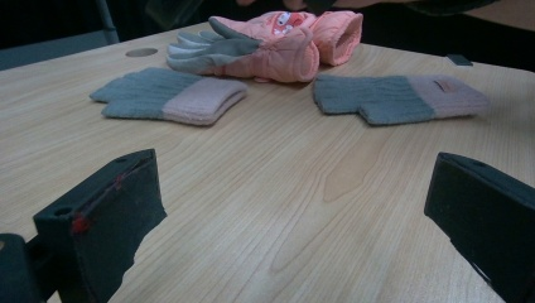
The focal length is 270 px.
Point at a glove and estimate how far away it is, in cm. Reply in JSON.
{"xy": [225, 53], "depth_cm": 32.3}
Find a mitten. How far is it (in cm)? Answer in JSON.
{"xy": [160, 94], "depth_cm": 27.9}
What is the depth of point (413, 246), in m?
0.15
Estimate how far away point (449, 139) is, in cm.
23.0
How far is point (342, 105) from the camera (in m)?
0.27
